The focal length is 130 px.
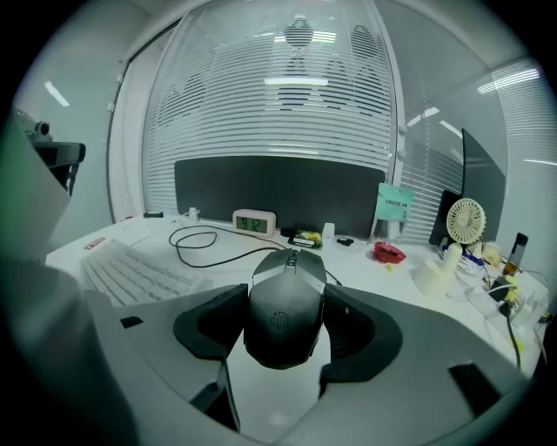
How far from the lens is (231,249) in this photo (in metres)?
0.33

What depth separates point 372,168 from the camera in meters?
0.35

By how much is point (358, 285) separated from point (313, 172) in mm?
326

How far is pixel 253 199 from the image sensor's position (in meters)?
0.44

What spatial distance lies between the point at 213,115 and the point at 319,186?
53.4 centimetres

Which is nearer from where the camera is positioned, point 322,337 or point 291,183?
point 322,337

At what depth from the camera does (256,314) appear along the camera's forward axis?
0.07 metres

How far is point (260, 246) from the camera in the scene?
36.2 centimetres

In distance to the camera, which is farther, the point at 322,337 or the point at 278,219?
the point at 278,219

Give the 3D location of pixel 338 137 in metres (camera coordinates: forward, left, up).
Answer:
(0.398, -0.195, 0.300)

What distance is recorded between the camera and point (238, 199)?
44.9cm

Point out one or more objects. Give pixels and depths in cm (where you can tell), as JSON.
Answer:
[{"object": "keyboard", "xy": [131, 269]}, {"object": "mouse", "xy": [284, 317], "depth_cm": 7.2}, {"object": "digital clock", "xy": [253, 223], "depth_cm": 40.9}, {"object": "small desk fan", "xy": [466, 221]}]

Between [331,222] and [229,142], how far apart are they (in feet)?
1.62

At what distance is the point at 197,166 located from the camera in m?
0.43

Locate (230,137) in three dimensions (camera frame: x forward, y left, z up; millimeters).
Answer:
(449, 210, 337)

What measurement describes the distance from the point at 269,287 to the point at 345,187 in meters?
0.40

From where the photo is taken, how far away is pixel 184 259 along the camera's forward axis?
26.6 centimetres

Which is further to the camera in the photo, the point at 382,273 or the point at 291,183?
the point at 291,183
